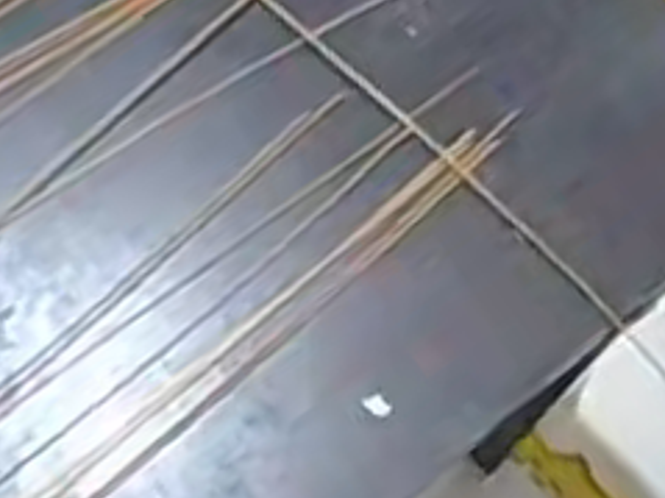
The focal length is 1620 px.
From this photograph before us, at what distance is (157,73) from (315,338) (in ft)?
0.492

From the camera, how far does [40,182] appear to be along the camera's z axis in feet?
2.449

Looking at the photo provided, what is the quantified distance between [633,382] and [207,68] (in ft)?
2.710

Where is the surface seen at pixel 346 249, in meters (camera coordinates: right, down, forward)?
(0.006, 0.000, 0.747)

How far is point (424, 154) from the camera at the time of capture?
2.499ft

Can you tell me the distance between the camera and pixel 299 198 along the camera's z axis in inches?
29.76

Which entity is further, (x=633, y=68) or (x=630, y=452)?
(x=630, y=452)

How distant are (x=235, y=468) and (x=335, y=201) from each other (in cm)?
13.5

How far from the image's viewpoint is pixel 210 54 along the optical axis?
77.2 cm

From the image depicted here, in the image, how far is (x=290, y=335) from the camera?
727mm

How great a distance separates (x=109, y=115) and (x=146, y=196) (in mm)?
44

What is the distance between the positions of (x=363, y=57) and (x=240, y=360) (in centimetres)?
15.9

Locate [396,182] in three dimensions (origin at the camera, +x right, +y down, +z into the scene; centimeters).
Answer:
(3.0, -3.1, 75.9)

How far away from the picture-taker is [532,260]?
75.2 centimetres

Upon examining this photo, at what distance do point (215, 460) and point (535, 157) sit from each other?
20.5cm

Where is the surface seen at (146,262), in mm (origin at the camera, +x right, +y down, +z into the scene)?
(-85, 6, 741)

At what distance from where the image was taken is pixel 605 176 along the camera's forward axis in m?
0.755

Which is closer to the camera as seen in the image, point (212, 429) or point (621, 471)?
point (212, 429)

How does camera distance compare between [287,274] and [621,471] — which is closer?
[287,274]

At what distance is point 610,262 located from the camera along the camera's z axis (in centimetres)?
74.9

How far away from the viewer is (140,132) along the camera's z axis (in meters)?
0.761
